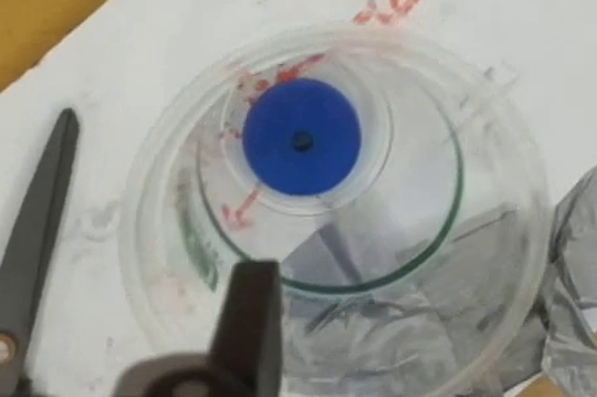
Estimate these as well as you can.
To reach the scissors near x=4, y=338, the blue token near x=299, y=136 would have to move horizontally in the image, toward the left.
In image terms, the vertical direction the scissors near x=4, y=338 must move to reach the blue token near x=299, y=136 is up.
